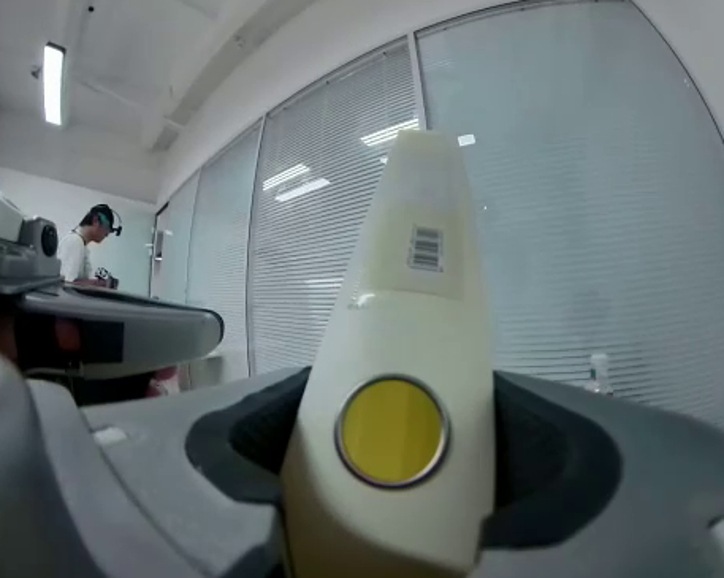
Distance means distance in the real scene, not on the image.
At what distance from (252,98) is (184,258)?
1.61 meters

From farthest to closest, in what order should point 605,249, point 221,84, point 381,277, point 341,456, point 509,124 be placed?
1. point 221,84
2. point 509,124
3. point 605,249
4. point 381,277
5. point 341,456

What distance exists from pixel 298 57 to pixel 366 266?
82.49 inches

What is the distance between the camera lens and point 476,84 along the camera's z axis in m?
0.59

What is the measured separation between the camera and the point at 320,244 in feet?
3.41

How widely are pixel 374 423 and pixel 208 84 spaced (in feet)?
12.23

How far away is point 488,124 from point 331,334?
2.733ft

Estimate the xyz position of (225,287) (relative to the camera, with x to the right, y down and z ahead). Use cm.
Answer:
(-92.6, 0.7, 154.4)

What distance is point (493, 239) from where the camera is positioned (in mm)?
615

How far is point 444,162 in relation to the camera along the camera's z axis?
0.14 metres

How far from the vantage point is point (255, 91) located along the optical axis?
155.0 centimetres

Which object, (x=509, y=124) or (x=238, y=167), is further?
(x=238, y=167)

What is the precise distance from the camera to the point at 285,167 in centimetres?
121.8

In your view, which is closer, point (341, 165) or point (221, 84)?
point (341, 165)

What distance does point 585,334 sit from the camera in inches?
19.09

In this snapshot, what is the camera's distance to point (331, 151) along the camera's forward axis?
3.356 ft

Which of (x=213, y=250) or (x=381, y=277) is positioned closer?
(x=381, y=277)

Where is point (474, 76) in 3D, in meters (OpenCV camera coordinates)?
(0.391, -0.753, 0.596)

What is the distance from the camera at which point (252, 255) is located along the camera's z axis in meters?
1.36

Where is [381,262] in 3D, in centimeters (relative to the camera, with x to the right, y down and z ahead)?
(0.9, -1.3, 11.4)

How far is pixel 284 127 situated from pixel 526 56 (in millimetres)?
1342

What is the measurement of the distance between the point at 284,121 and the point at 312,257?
3.189 ft

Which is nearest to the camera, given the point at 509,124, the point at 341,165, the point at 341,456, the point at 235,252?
the point at 341,456
